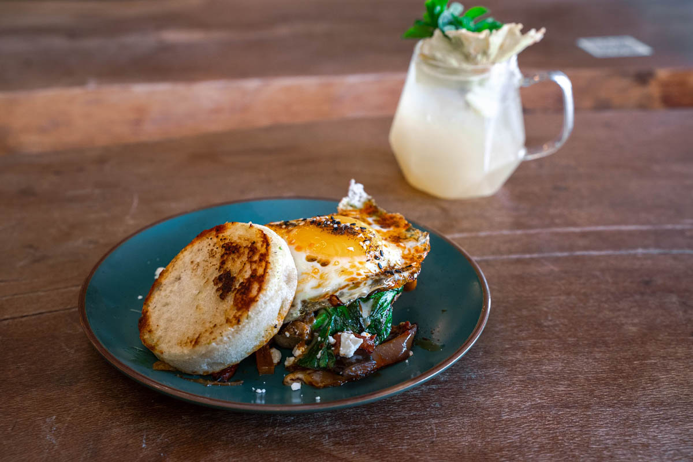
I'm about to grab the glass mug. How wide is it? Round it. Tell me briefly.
roughly 5 inches
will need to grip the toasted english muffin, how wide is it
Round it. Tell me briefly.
4 inches
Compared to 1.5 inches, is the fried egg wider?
Yes.
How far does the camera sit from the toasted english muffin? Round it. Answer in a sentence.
Its depth is about 19 inches.
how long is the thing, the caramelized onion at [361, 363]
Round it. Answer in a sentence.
That's around 3 inches.
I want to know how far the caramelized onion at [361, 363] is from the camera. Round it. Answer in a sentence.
It's 19 inches away.
